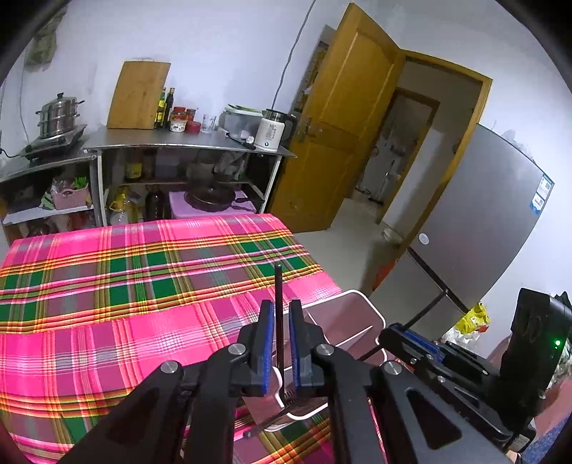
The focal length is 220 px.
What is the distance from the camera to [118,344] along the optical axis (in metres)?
0.22

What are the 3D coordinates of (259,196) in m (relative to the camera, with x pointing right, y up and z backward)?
(-0.166, 0.370, -1.478)

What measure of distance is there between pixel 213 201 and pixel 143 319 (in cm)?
108.4

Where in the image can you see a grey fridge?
(476,221)

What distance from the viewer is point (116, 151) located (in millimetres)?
890

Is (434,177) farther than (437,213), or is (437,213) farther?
(434,177)

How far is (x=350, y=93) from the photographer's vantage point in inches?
47.95

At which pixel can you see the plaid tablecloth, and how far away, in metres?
(143, 286), 0.307 metres

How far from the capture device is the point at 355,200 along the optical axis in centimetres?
342.7

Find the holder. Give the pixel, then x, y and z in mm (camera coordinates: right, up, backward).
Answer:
[343, 314], at (79, -86, -274)

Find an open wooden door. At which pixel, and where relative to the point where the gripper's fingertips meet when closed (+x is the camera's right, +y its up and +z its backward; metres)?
[343,125], offset (0.450, 0.965, -1.278)

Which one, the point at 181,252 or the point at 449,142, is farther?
the point at 449,142

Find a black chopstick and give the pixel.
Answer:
[278,282]

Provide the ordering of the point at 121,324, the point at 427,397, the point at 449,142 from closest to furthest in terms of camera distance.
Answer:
the point at 427,397 → the point at 121,324 → the point at 449,142

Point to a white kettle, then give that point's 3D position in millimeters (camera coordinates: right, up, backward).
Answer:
(272,134), at (-62, 639, -1096)

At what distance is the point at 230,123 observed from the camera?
1.21 meters

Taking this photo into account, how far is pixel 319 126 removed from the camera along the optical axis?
1.31m

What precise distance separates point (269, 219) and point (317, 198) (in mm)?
1300

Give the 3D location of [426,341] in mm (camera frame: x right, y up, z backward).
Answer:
(124, -79, -148)

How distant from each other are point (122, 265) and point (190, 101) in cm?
126.9

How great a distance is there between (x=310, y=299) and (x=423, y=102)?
10.742ft

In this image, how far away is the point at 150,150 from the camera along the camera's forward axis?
105.8 centimetres

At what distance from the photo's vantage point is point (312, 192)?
174.4cm
